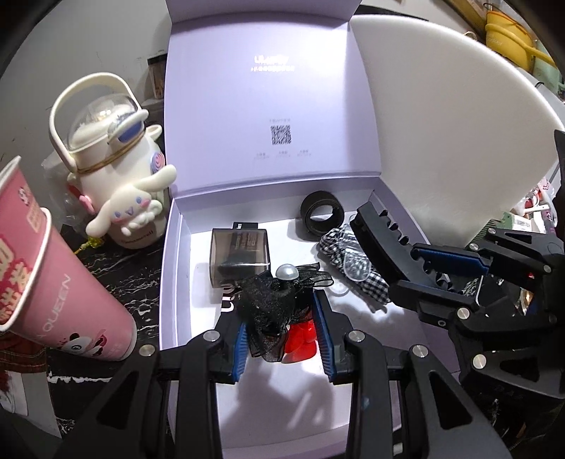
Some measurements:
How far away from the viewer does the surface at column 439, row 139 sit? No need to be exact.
0.17 m.
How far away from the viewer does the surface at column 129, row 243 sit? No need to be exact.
0.19 m.
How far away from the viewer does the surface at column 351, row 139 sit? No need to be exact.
0.20 m.
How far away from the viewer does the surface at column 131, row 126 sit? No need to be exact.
0.12 m.
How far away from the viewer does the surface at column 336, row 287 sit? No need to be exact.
0.20 m.
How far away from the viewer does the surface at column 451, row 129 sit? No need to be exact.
0.15 m.
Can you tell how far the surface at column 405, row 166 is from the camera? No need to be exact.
0.20 m.
